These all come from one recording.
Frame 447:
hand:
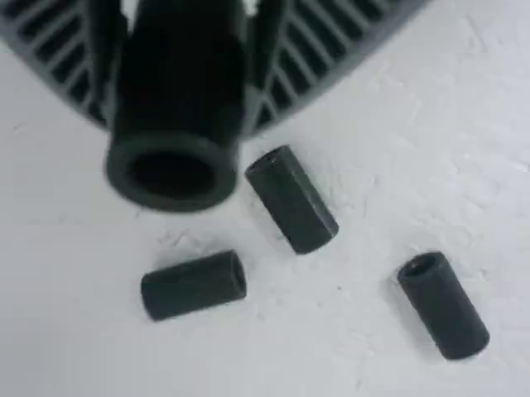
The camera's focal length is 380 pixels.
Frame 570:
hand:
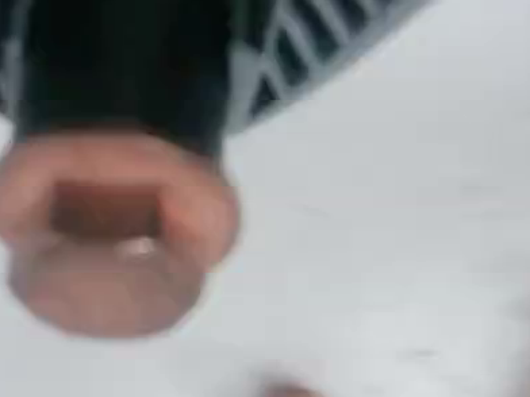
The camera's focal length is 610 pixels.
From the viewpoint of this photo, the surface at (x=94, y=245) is 95 mm away.
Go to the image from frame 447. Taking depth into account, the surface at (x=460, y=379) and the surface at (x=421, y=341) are 29 mm apart.
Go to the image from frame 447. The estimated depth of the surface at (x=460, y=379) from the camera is 224 mm.
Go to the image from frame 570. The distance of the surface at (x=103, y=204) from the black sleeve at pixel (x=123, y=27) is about 31 mm.
